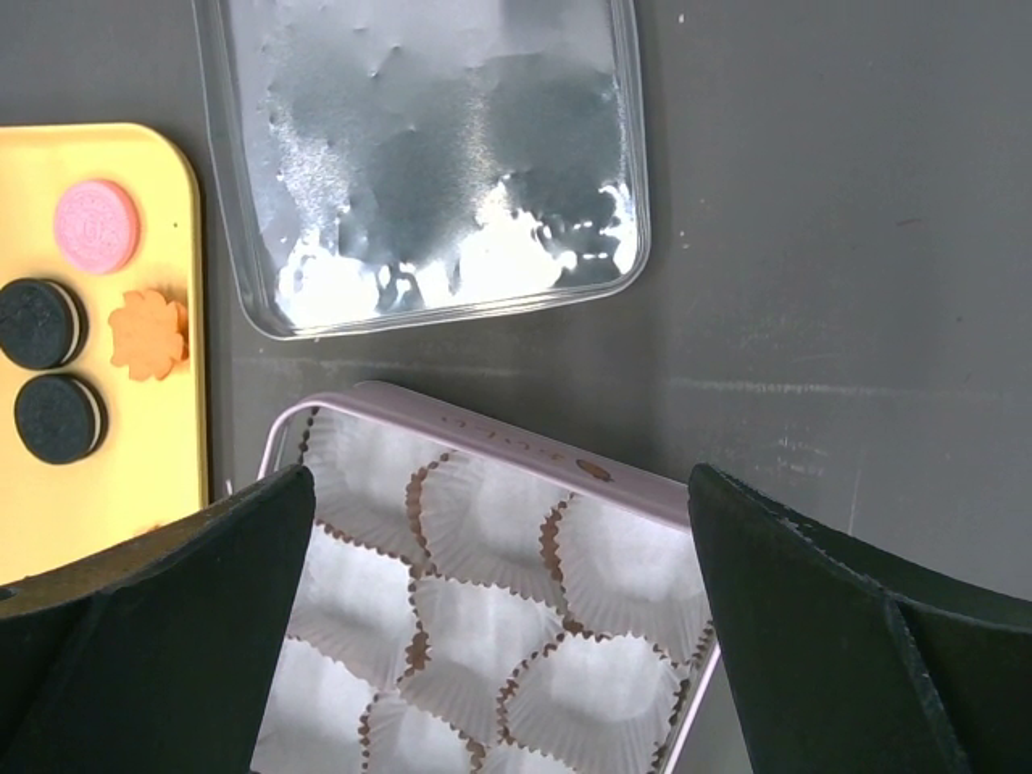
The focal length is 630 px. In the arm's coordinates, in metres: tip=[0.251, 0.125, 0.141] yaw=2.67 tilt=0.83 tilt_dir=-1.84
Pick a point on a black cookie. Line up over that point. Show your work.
Black cookie: at (58, 411)
Where the gripper would land: (567, 421)
Offset right in the image ~ -0.252 m
Offset up in the image ~ -0.001 m
Image right, in the arm's axes = (cos(yaw), sin(yaw)) = (cos(2.67), sin(2.67)) = (-0.891, 0.454)
Image up, in the arm's axes = (-sin(yaw), cos(yaw)) = (-0.454, -0.891)
Move = offset right * image right + offset up * image up = -0.252 * (-0.891, 0.454) + (-0.001) * (-0.454, -0.891) = (0.225, -0.114) m
New position = tip + move = (0.251, 0.125) + (0.225, -0.114) = (0.476, 0.011) m
Distance to move = sqrt(0.225**2 + (-0.114)**2) = 0.252 m
Lined up to begin with (within 0.02 m)? 0.252 >= 0.02, so no
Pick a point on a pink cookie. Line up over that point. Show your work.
Pink cookie: at (94, 218)
Where the gripper would land: (567, 421)
Offset right in the image ~ -0.228 m
Offset up in the image ~ 0.093 m
Image right, in the arm's axes = (cos(yaw), sin(yaw)) = (cos(2.67), sin(2.67)) = (-0.891, 0.454)
Image up, in the arm's axes = (-sin(yaw), cos(yaw)) = (-0.454, -0.891)
Move = offset right * image right + offset up * image up = -0.228 * (-0.891, 0.454) + 0.093 * (-0.454, -0.891) = (0.161, -0.186) m
New position = tip + move = (0.251, 0.125) + (0.161, -0.186) = (0.412, -0.061) m
Distance to move = sqrt(0.161**2 + (-0.186)**2) = 0.246 m
Lined up to begin with (within 0.02 m)? 0.246 >= 0.02, so no
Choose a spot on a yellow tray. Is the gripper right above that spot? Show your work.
Yellow tray: at (141, 482)
Where the gripper would land: (567, 421)
Offset right in the image ~ -0.217 m
Offset up in the image ~ -0.038 m
Image right, in the arm's axes = (cos(yaw), sin(yaw)) = (cos(2.67), sin(2.67)) = (-0.891, 0.454)
Image up, in the arm's axes = (-sin(yaw), cos(yaw)) = (-0.454, -0.891)
Move = offset right * image right + offset up * image up = -0.217 * (-0.891, 0.454) + (-0.038) * (-0.454, -0.891) = (0.211, -0.065) m
New position = tip + move = (0.251, 0.125) + (0.211, -0.065) = (0.462, 0.060) m
Distance to move = sqrt(0.211**2 + (-0.065)**2) = 0.221 m
Lined up (within 0.02 m)? 0.221 >= 0.02, so no
